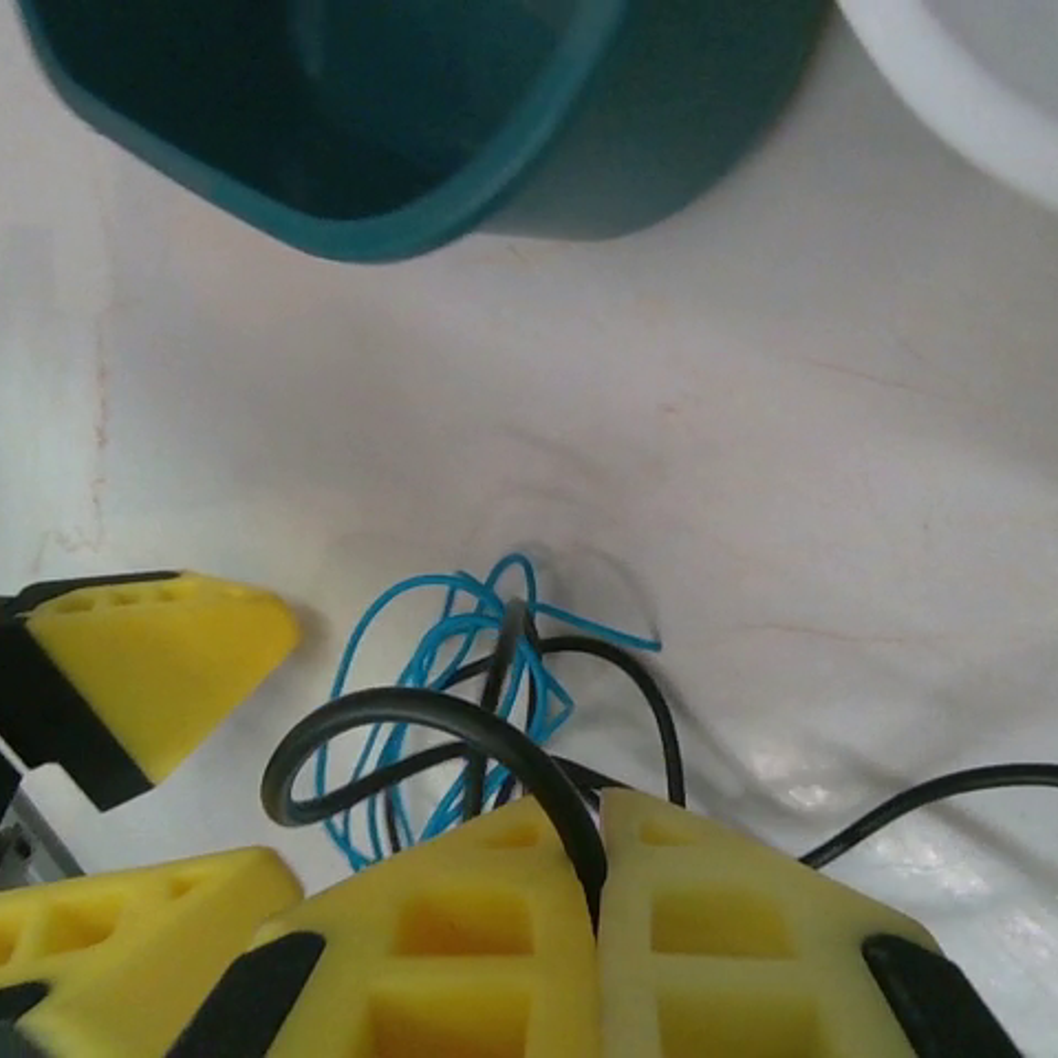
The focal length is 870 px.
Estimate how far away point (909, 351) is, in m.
0.139
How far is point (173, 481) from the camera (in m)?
0.284
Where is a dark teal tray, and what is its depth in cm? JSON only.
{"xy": [373, 131], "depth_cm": 19.7}
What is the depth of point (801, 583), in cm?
15.6
